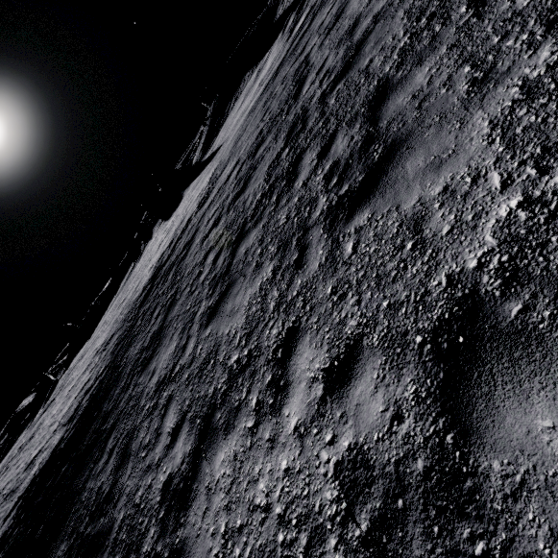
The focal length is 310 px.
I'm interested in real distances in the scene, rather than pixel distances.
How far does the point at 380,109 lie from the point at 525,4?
1.83 meters

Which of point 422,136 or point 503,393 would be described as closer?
point 503,393

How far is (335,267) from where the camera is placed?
3.81 m

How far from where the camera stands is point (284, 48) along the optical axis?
1753 centimetres

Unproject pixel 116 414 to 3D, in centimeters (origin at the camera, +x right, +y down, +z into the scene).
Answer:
(-495, 412, 969)

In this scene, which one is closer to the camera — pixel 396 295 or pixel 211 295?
pixel 396 295

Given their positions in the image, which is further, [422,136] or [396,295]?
[422,136]

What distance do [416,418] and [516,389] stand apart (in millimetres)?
686

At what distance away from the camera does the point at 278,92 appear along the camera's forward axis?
449 inches

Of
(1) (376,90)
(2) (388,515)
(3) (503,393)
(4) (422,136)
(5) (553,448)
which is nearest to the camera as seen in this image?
(5) (553,448)

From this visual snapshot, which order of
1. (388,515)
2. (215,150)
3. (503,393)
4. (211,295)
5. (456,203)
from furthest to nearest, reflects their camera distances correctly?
(215,150) > (211,295) > (456,203) > (388,515) > (503,393)

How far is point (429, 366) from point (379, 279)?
1.03m

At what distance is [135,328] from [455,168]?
13.1 m

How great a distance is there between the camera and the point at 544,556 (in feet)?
4.88

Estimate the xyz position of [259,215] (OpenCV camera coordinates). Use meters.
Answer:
(-0.43, -1.45, 6.90)

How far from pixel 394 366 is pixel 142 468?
6156 mm

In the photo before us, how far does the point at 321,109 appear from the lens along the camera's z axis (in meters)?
6.58

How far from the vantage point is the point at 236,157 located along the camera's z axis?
40.6 ft

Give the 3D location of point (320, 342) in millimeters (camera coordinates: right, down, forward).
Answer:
(465, 700, 3450)

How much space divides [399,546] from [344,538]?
47 cm

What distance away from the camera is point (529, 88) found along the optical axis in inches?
102

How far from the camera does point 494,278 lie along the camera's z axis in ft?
7.21

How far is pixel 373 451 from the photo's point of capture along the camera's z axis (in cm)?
241
